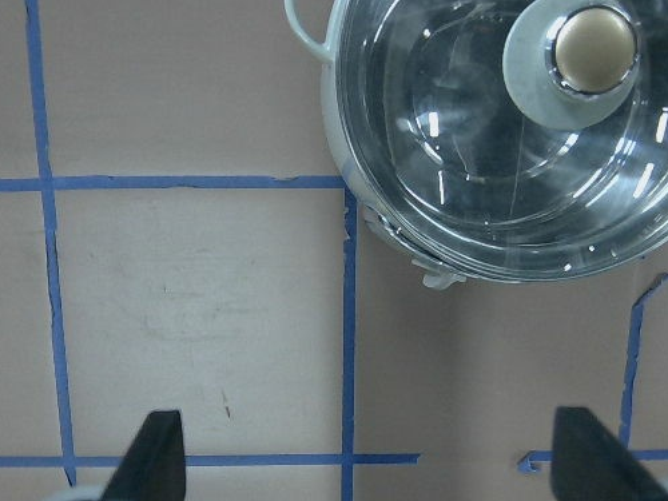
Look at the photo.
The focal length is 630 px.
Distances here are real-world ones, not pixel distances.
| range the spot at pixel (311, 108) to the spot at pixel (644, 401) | 374 mm |
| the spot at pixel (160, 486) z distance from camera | 122 mm |
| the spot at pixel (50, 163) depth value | 487 mm |
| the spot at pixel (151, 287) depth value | 506 mm |
